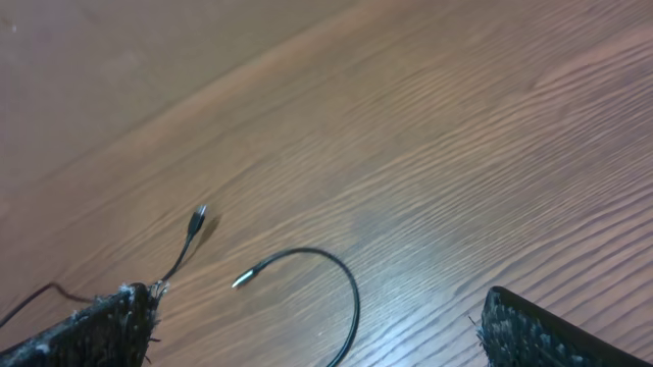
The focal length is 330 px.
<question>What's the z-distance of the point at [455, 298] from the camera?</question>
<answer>0.312m</answer>
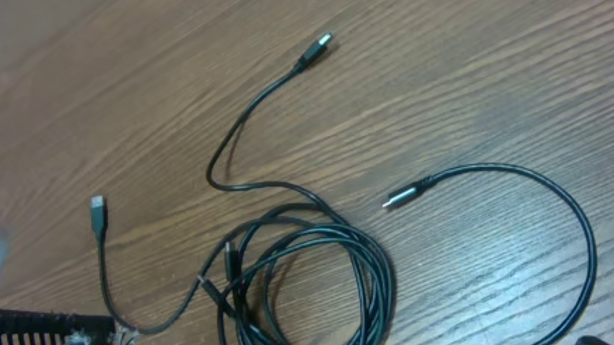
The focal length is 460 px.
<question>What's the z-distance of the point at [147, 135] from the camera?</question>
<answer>0.518m</answer>
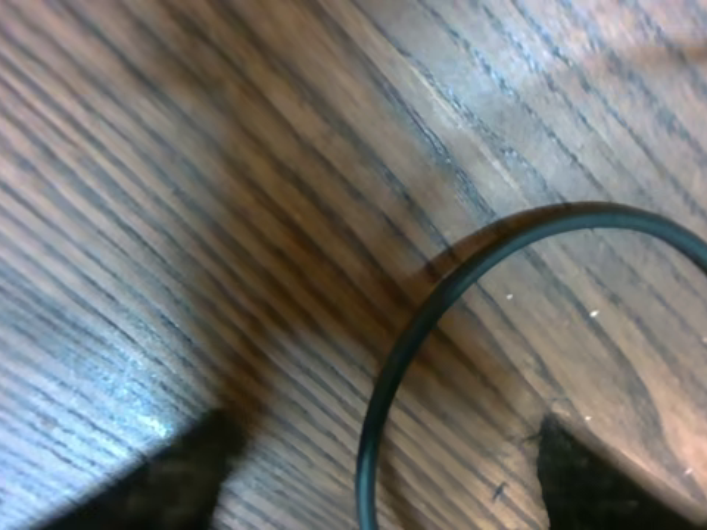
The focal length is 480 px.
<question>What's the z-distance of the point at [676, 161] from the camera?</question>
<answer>0.088m</answer>
